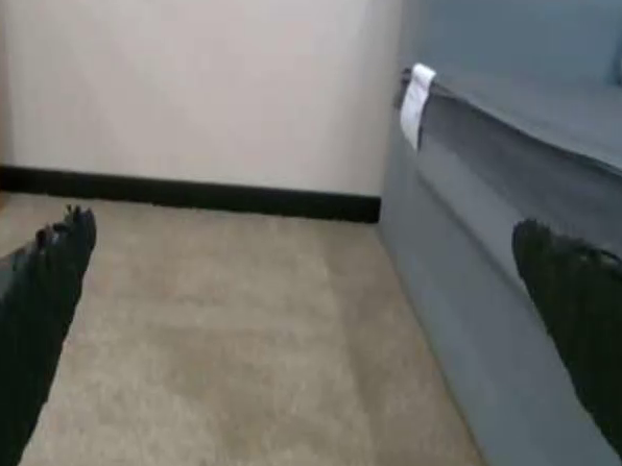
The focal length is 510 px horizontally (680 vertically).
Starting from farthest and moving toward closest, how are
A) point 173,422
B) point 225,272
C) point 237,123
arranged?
point 237,123
point 225,272
point 173,422

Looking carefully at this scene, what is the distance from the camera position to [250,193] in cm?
114.3

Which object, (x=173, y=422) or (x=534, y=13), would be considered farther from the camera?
(x=534, y=13)

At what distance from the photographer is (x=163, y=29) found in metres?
1.041

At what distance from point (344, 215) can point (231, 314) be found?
1.475 ft

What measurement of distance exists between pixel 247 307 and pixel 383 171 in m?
0.473

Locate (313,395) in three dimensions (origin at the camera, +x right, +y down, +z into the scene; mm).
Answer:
(1, 162, 676)

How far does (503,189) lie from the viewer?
21.62 inches

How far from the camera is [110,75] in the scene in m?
1.047

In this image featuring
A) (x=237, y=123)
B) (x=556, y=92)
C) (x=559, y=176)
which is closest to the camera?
(x=559, y=176)

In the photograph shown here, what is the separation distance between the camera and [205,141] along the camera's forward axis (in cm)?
110.7

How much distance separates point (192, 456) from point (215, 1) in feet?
2.411

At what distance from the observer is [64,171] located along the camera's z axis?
1.078 m

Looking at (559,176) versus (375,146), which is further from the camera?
(375,146)

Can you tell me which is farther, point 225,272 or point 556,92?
point 225,272

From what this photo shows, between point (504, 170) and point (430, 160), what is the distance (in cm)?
21.2

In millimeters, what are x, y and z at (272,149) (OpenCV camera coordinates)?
(-88, -139, 1132)

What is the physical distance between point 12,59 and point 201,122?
0.412 m

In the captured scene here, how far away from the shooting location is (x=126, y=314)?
760mm

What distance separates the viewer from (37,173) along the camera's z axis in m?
1.065

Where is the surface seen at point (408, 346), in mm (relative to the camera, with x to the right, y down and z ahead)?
(149, 133, 808)

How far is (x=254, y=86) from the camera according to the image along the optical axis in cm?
109.2

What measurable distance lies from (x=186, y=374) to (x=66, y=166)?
61.0 centimetres
